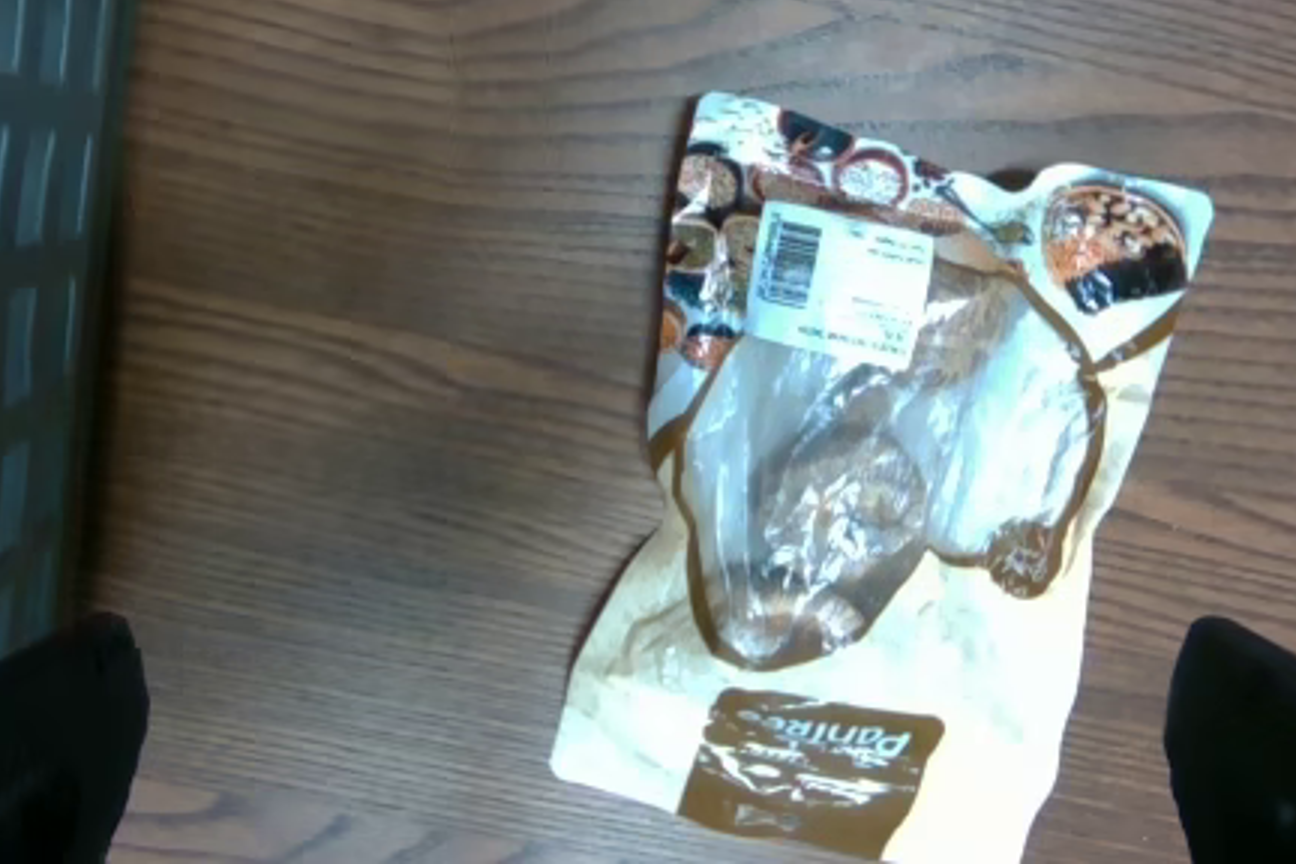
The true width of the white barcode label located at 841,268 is 5 cm.
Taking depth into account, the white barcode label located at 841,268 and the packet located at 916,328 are 3 cm apart.
